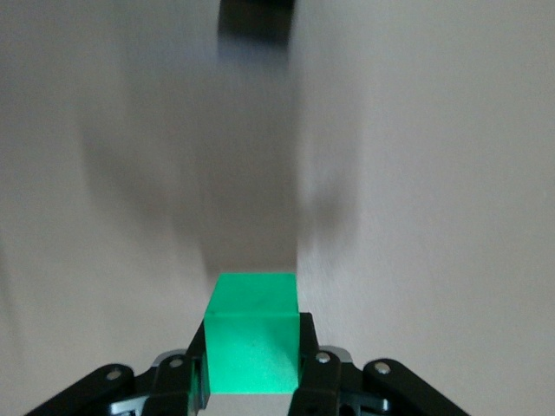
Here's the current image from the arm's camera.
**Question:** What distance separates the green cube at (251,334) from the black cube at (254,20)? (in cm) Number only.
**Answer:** 14.1

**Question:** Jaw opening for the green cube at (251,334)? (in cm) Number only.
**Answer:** 3.5

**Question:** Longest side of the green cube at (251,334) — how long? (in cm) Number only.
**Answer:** 5.0

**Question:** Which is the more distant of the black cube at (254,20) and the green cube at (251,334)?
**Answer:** black cube

